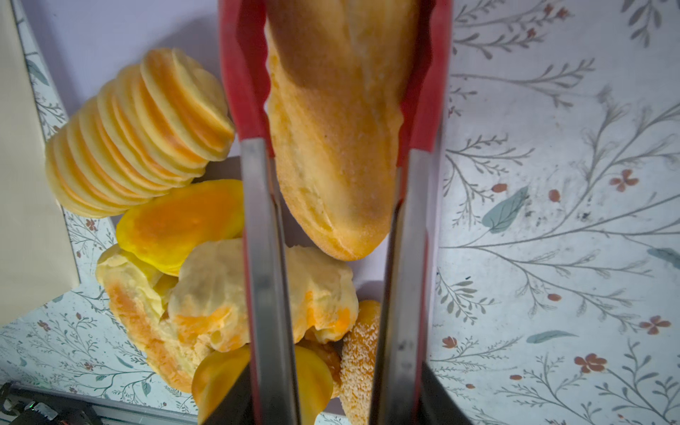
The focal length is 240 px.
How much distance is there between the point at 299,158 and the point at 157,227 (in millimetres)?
120

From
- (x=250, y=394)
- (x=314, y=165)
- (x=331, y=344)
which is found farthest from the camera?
(x=331, y=344)

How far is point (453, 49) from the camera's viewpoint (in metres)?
0.129

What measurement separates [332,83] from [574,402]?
291 millimetres

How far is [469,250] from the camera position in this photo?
0.546 ft

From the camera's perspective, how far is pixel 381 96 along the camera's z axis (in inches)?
3.58

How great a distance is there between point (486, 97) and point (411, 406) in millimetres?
144

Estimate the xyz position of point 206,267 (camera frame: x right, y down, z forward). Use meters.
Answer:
(-0.067, 0.029, 0.121)

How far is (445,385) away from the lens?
213 mm

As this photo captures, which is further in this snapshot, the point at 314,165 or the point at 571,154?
the point at 571,154

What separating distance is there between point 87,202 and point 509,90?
0.272 metres

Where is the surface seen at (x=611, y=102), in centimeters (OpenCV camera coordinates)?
(14.3, -5.1, 12.4)

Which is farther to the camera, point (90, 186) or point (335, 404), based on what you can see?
point (335, 404)

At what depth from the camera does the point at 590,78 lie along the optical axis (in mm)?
122

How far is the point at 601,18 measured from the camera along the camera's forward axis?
0.374 feet

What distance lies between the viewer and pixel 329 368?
17.5 centimetres

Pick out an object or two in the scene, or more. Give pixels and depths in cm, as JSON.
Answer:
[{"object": "long loaf", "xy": [331, 147], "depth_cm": 10.1}]

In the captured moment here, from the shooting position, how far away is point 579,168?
136 mm
